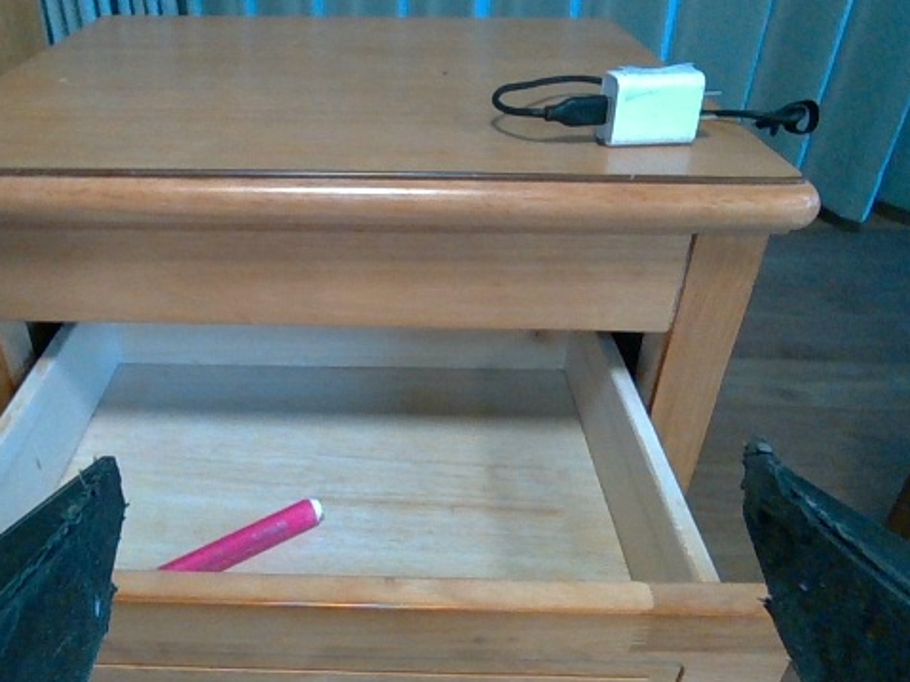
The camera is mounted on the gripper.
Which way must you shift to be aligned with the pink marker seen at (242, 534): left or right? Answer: From what I can see, left.
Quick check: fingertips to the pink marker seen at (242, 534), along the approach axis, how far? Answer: Looks like 22.2 cm.
